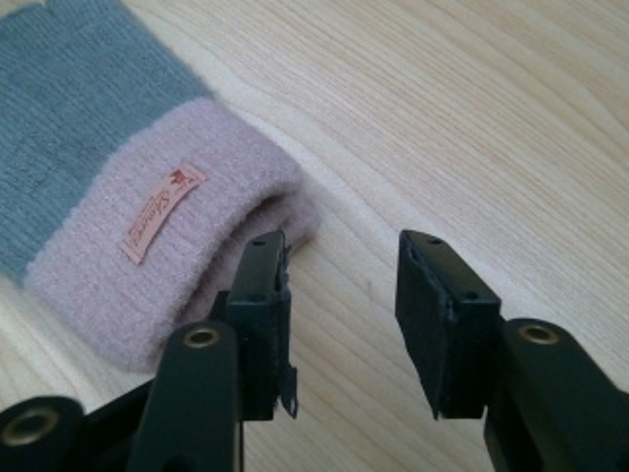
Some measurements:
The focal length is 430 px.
(1) Which is closer to where the photo was taken from, pixel (x=525, y=154) or pixel (x=65, y=303)? Tell me briefly.
Solution: Pixel (x=65, y=303) is in front.
(2) Roughly how far is pixel (x=197, y=48) from pixel (x=545, y=290) in the actual scene? Tell me briefly.
Solution: I'd say 17.4 centimeters.
(3) Is pixel (x=146, y=276) nearer to the point the photo was taken from than pixel (x=545, y=290)?
Solution: yes
(4) how about pixel (x=89, y=358), is it farther than 30 centimeters from the camera
Solution: no
(5) Estimate the distance between the camera and pixel (x=197, y=48). Tell me briefly.
Solution: 18.6 centimeters.
(6) depth of pixel (x=46, y=20)
Tell me briefly.
Solution: The depth is 17.3 centimeters.
